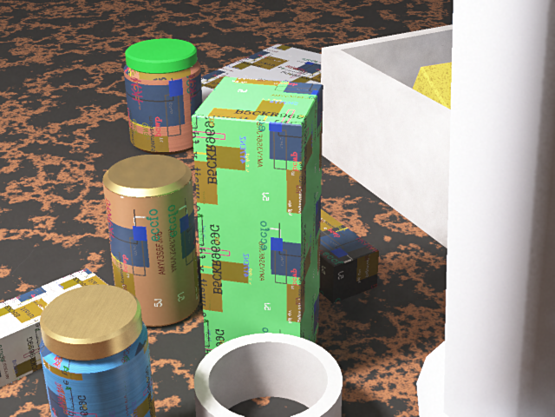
The scene depth at the jar @ x=162, y=95 is 91.8 cm.
Seen from the camera, of pixel x=538, y=145 and the can @ x=153, y=235 the further one is the can @ x=153, y=235.
Of the box @ x=259, y=208 and pixel x=143, y=282, the camera is farther from pixel x=143, y=282.
As the crow flies, pixel x=143, y=282 to the jar @ x=162, y=95 is 31.6 cm.
The direct distance between pixel x=538, y=145 and the can @ x=153, y=235 works out to 36.9 cm.
The image puts pixel x=455, y=96 at a depth of 34.0 cm.
